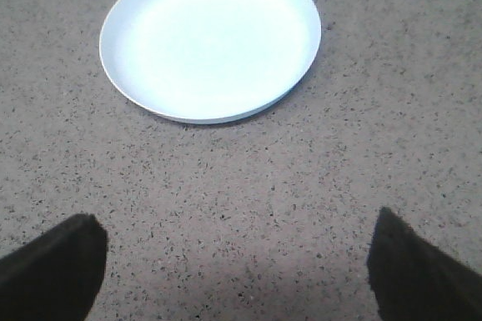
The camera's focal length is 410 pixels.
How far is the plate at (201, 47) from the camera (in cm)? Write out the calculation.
Actual span ≈ 17.8 cm
Edge pixels: (99, 47), (318, 47)
Span in pixels = 318 - 99 = 219 px
Distance from the camera = focal length × actual span / span in pixels = 410 × 17.8 / 219 = 33.3 cm
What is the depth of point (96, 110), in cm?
33.2
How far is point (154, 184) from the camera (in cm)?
29.3
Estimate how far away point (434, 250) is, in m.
0.09
